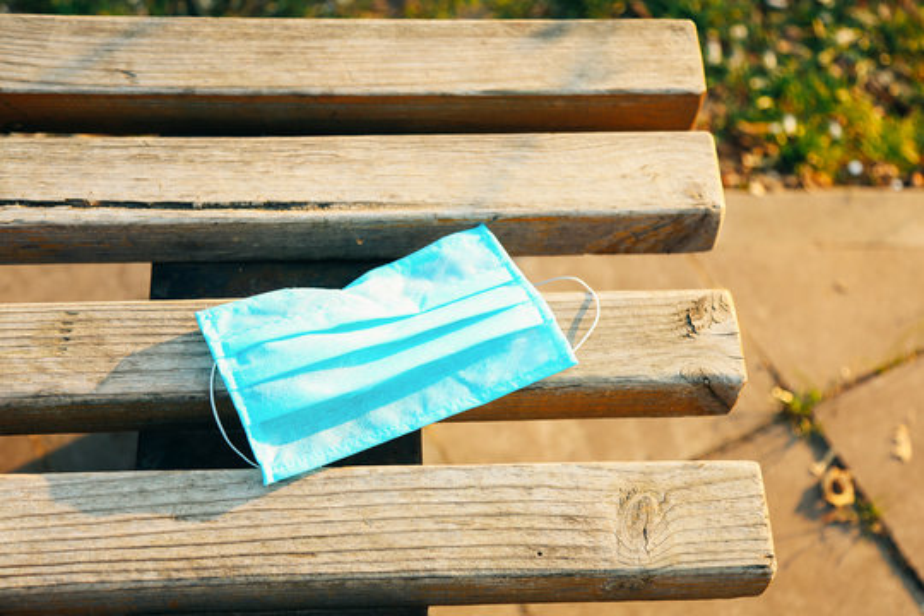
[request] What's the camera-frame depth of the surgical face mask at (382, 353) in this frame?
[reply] About 21.6 inches.
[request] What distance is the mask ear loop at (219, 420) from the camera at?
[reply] About 21.2 inches.
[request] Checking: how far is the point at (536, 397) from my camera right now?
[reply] About 21.6 inches.
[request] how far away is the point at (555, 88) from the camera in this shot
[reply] About 24.2 inches.
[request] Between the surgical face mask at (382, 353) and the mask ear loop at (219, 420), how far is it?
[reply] About 3.5 inches.
